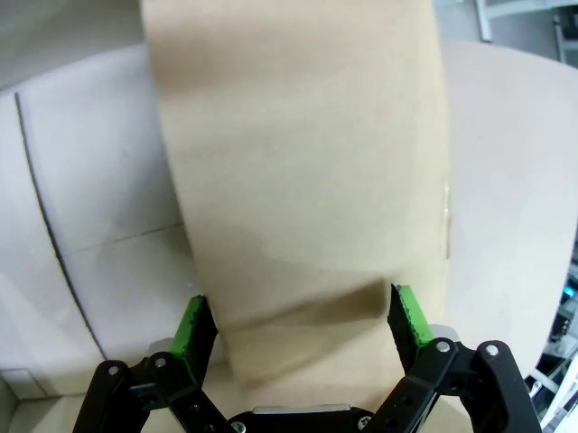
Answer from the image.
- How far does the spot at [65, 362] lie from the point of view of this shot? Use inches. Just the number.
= 8.1
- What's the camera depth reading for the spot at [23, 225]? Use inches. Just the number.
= 6.9
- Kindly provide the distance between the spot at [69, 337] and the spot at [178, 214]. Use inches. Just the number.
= 5.3
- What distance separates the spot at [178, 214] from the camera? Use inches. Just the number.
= 8.3
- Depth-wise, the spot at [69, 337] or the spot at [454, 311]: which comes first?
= spot at [69, 337]
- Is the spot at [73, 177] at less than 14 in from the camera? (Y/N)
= Y
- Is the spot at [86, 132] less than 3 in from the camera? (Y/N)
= N
